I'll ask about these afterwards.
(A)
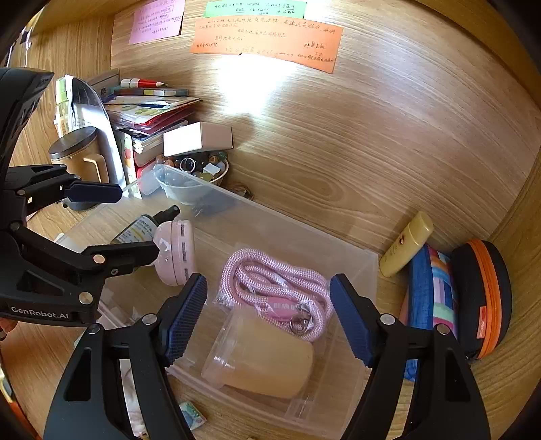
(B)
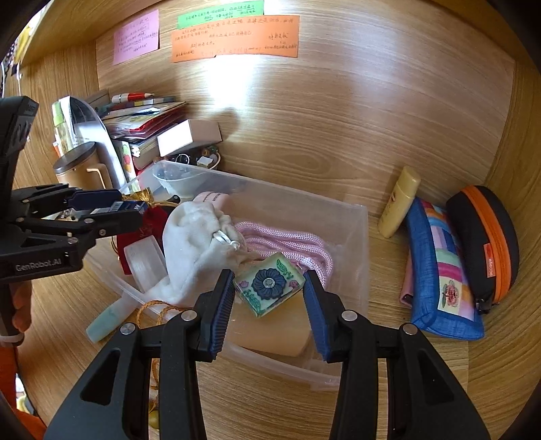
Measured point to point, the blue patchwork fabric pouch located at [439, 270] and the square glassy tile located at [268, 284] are 17.4cm apart.
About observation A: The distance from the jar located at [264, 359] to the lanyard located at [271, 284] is 8.9cm.
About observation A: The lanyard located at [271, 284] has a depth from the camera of 19.7cm.
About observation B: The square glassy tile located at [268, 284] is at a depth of 11.5cm.
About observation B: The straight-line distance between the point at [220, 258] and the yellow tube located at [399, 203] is 22.9cm.
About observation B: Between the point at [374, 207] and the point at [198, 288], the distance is 28.3cm.
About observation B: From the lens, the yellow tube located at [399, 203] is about 22.8cm away.
